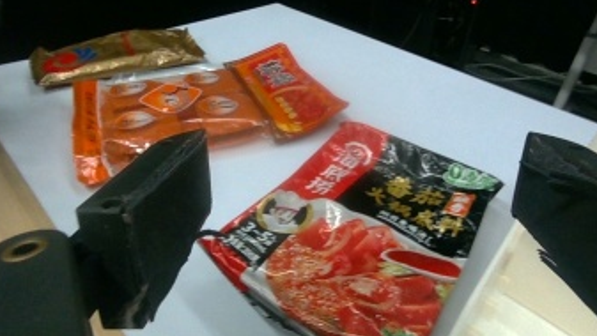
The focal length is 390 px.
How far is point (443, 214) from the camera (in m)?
0.29
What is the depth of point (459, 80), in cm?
53.0
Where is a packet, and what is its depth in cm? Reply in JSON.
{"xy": [341, 253], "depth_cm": 25.1}
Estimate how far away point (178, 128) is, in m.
0.36
